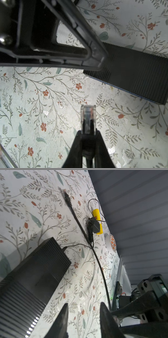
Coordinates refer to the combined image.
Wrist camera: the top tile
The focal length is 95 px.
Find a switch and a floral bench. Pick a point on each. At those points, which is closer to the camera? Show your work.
Switch: at (134, 75), depth ≈ 15.5 cm
Floral bench: at (46, 87), depth ≈ 23.5 cm
Depths: 15.5 < 23.5
Answer: switch
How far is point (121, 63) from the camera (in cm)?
16.4
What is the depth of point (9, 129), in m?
0.25
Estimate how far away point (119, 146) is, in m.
0.17
